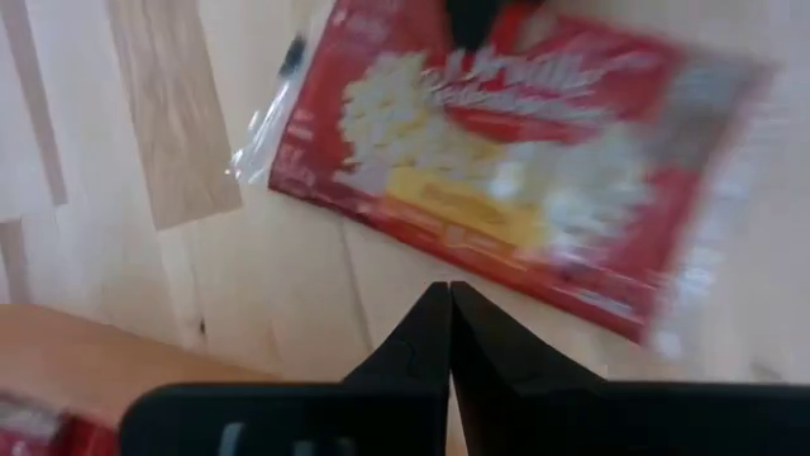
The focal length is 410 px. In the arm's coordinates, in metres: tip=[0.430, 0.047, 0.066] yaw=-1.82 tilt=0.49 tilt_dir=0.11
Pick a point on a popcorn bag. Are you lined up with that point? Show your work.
Popcorn bag: at (522, 151)
Spot straight below the gripper: (463, 290)
Error right in the image ≈ 0.025 m
Error up in the image ≈ 0.057 m
Image right, in the arm's axes = (cos(yaw), sin(yaw)) = (cos(-1.82), sin(-1.82)) = (-0.247, -0.969)
Image up, in the arm's axes = (-sin(yaw), cos(yaw)) = (0.969, -0.247)
Move = error right × image right + error up × image up = 0.025 × (-0.247, -0.969) + 0.057 × (0.969, -0.247) = (0.049, -0.038) m
Goal = tip + move = (0.430, 0.047) + (0.049, -0.038) = (0.479, 0.009) m
Distance to move = √(0.049² + (-0.038)²) = 0.062 m
Lined up (within 0.02 m)? 0.062 ≥ 0.02, so no
